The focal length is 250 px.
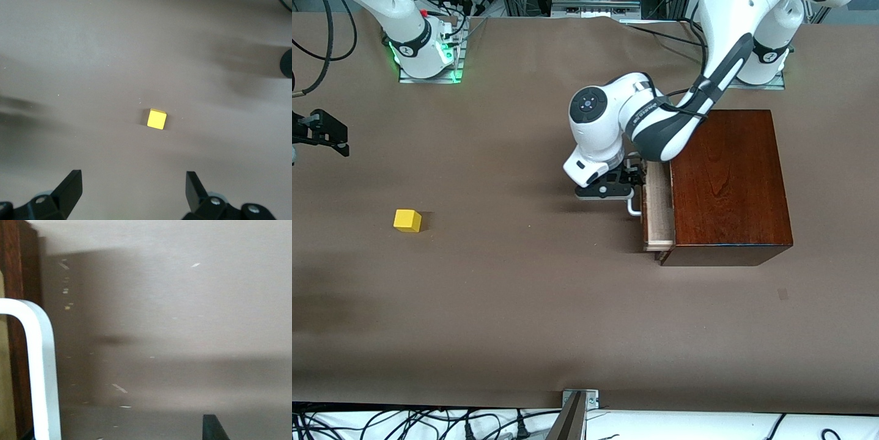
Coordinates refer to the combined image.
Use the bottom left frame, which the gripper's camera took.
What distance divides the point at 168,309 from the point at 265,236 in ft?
0.378

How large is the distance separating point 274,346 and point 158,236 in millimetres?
158

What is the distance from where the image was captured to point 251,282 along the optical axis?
0.781 feet

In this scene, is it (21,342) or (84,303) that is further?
(84,303)

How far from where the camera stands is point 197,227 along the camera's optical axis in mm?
244

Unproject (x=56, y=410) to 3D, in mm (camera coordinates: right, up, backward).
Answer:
(-45, -40, -124)

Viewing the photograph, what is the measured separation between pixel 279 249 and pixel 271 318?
65 mm

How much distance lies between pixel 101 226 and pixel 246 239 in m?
0.146

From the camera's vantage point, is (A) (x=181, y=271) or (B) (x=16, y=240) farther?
(A) (x=181, y=271)

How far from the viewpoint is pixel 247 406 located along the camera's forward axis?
0.813 feet

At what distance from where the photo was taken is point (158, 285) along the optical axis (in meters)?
0.255

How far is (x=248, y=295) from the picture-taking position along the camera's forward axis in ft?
0.786

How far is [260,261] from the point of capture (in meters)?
0.235

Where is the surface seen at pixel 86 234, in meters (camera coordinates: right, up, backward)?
(-0.064, 0.101, -0.265)

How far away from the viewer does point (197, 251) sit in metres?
0.246

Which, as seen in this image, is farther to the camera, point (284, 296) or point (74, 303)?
point (74, 303)

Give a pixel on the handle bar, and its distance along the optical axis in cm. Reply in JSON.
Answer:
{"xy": [45, 392], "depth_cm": 11.6}

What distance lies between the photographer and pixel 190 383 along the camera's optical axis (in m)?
0.257
